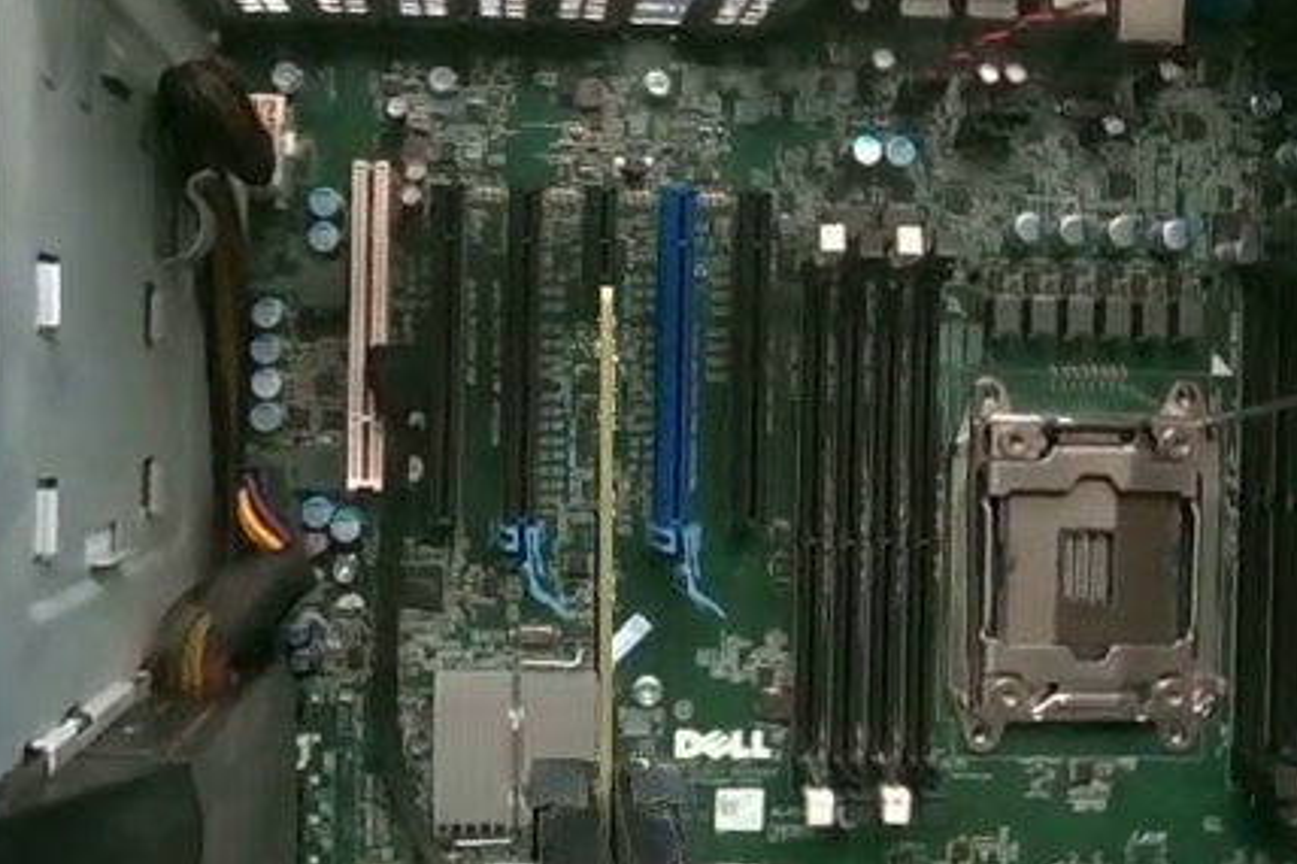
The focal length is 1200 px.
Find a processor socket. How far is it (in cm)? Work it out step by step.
Pixel: (1080, 519)
Opposite edges: (1086, 419), (1086, 723)
Span in pixels = 723 − 419 = 304 px
True span ≈ 8.3 cm
Distance = focal length × true span ÷ span in pixels = 1200 × 8.3 ÷ 304 = 32.8 cm
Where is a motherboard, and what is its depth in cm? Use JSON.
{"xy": [1001, 580], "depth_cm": 32.8}
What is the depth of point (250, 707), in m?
0.257
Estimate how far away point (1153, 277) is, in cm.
33.1
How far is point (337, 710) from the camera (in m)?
0.326
